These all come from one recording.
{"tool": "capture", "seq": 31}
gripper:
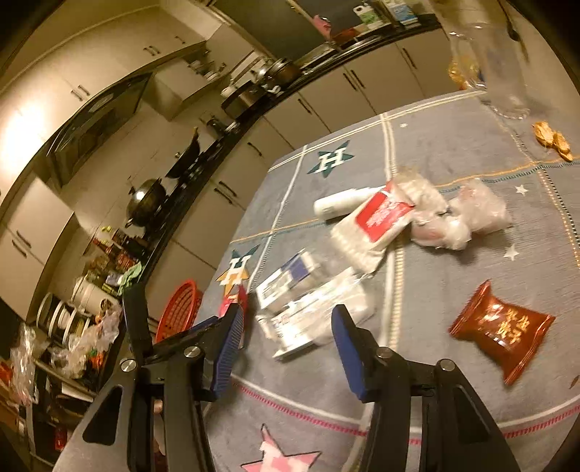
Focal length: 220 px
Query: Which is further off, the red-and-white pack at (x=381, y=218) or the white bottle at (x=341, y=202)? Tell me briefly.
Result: Looks like the white bottle.
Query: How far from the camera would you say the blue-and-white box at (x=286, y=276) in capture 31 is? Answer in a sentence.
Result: I'd estimate 23.9 centimetres.
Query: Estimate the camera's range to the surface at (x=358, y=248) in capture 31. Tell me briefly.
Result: Depth: 22.6 centimetres.
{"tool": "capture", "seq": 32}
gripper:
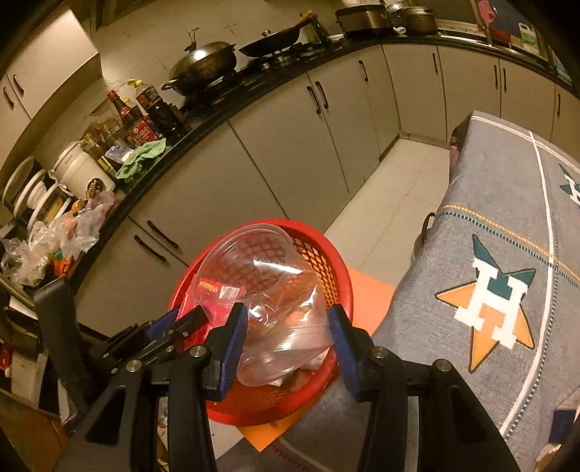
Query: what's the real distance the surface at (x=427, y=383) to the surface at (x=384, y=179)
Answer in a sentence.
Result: I get 132.1 centimetres.
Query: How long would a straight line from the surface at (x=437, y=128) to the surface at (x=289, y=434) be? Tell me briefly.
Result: ~162.3 centimetres
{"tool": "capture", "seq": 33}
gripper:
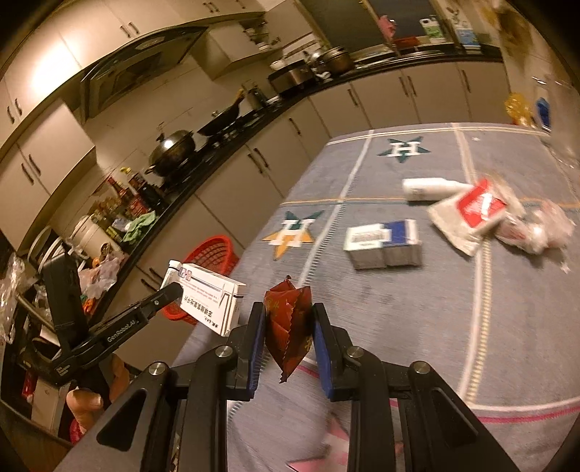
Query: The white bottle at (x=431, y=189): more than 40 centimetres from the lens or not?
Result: No
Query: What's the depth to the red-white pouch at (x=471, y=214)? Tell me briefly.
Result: 17.3 centimetres, roughly.
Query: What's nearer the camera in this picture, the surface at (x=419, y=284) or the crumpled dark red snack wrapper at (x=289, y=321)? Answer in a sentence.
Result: The crumpled dark red snack wrapper at (x=289, y=321) is nearer.
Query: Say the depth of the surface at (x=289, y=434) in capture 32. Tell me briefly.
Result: 11.8 centimetres or so.
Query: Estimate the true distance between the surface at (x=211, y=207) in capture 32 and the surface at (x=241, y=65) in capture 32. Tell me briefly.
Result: Straight line: 91.5 centimetres.
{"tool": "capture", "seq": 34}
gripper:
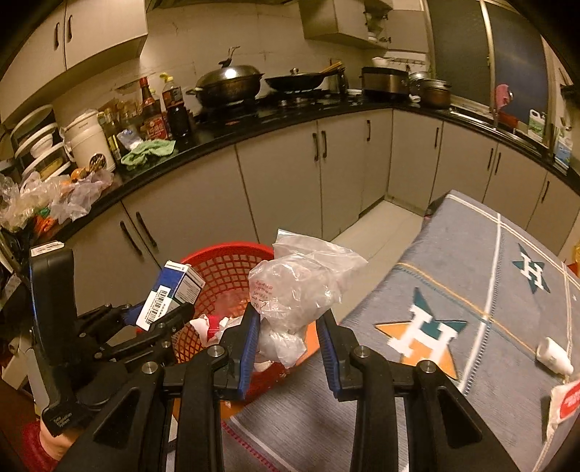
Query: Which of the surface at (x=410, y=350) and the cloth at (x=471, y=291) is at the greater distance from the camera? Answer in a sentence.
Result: It's the cloth at (x=471, y=291).
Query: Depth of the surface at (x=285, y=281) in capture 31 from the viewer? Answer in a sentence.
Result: I'd estimate 23.7 centimetres.
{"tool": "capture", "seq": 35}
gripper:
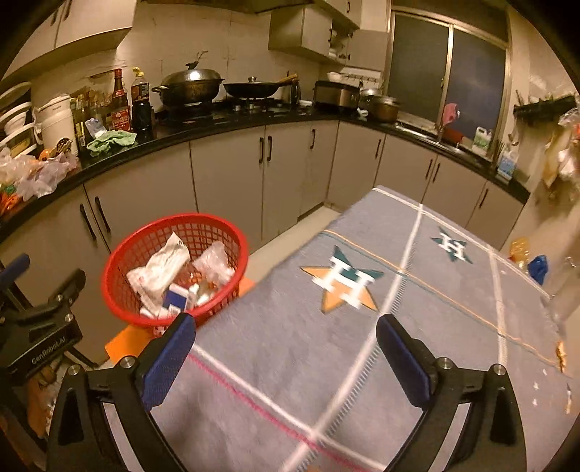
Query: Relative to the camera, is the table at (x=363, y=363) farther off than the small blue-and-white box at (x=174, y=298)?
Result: No
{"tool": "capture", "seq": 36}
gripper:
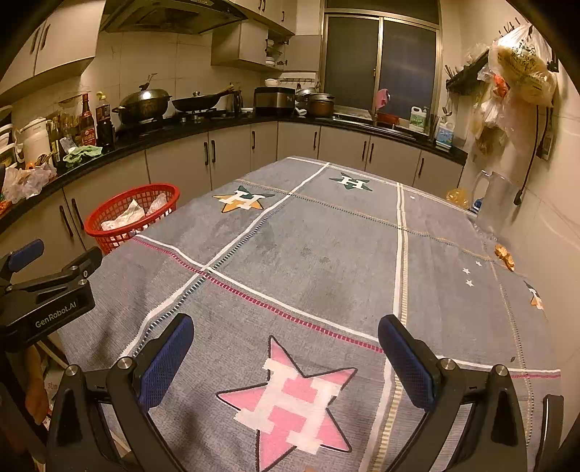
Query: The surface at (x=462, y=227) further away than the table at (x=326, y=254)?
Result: Yes
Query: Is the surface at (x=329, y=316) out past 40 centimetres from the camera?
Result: No
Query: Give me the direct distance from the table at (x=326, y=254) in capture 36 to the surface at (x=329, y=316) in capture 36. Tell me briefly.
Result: Just about 9.2 centimetres.
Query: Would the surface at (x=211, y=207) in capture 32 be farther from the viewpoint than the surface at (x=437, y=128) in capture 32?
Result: No
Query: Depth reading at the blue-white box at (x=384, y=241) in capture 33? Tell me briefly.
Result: Approximately 20.4 centimetres.
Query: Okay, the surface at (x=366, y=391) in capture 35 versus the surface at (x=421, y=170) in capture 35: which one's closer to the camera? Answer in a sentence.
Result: I'd say the surface at (x=366, y=391) in capture 35.
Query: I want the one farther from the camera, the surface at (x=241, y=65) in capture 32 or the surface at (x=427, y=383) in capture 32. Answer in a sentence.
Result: The surface at (x=241, y=65) in capture 32 is more distant.
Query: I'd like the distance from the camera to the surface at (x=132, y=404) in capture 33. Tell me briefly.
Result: 4.4 centimetres, roughly.
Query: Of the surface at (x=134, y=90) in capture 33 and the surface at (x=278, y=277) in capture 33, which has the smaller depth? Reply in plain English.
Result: The surface at (x=278, y=277) in capture 33, by the look of it.
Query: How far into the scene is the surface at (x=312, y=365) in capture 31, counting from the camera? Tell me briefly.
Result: Depth: 19.6 centimetres.
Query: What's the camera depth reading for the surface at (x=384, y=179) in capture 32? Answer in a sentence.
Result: It's 117.4 centimetres away.
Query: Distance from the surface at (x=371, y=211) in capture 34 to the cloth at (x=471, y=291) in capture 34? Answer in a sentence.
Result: The distance is about 141.4 centimetres.
